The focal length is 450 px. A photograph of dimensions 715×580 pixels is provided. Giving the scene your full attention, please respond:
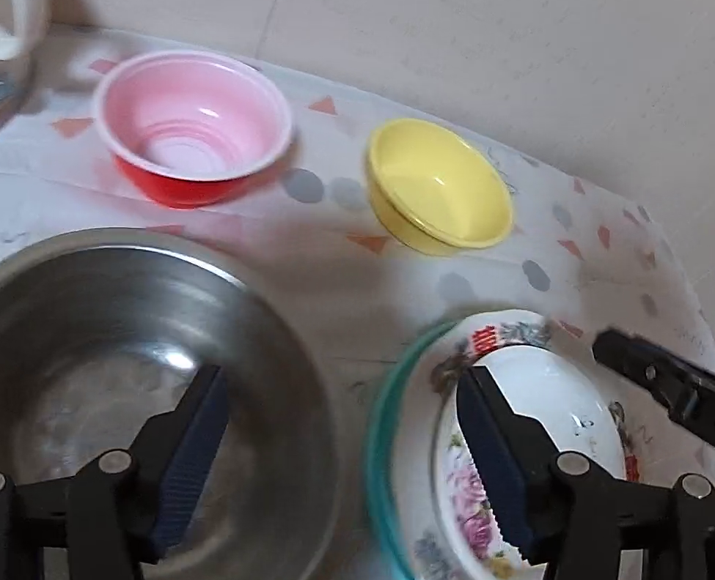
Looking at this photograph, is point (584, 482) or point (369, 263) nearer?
point (584, 482)

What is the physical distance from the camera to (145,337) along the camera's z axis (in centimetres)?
20.0

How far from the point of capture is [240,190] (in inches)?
10.83

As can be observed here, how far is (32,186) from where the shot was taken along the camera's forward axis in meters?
0.210

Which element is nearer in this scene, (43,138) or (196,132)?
(43,138)

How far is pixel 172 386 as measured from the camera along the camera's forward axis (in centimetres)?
20.2

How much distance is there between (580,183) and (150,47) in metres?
0.482

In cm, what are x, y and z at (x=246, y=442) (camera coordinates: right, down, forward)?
(-5.2, 7.3, 20.0)

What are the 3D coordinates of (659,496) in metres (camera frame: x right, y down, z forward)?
(0.058, 0.041, 0.066)

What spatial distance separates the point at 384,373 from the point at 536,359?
0.324 ft

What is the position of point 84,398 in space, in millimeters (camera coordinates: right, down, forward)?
(-126, 53, 179)

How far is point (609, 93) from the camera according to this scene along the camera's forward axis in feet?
1.392

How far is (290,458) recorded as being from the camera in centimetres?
18.5

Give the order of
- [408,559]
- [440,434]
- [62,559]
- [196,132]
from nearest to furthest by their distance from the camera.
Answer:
[62,559]
[408,559]
[440,434]
[196,132]

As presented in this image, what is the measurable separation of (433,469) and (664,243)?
52.3 centimetres

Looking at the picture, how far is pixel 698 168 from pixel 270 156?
0.692m

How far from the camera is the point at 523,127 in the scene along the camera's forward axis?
0.467 meters

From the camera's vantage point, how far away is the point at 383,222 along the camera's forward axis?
30.6 cm

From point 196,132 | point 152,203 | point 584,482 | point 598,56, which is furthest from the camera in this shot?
point 598,56

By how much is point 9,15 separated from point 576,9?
1.513 feet

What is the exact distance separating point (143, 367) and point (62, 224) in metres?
0.096

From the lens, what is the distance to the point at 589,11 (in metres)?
0.332
